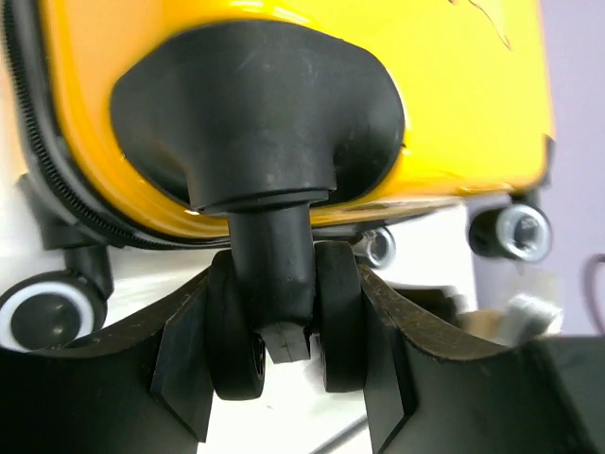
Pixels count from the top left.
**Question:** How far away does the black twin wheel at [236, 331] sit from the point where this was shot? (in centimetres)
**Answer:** 10.5 cm

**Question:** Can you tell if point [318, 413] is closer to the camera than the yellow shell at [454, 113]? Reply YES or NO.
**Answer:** NO

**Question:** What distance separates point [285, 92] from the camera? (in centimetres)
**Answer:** 8.9 cm

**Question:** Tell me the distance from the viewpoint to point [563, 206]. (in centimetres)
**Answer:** 66.8 cm

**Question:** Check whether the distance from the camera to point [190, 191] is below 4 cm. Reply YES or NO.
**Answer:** NO

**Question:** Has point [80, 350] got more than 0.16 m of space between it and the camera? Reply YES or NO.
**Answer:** NO

